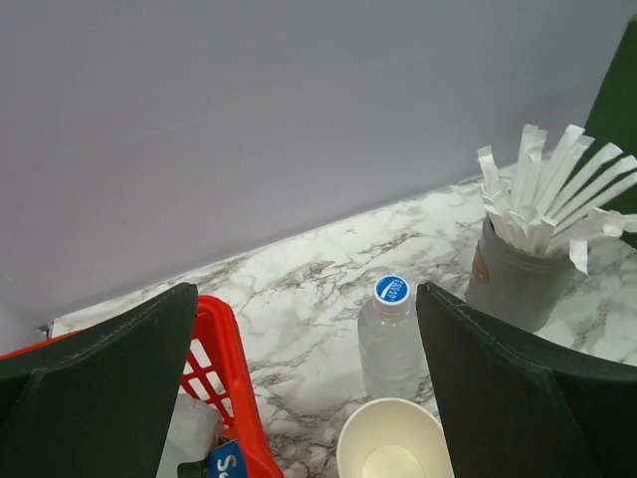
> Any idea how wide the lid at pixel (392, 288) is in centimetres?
About 2.8 centimeters.
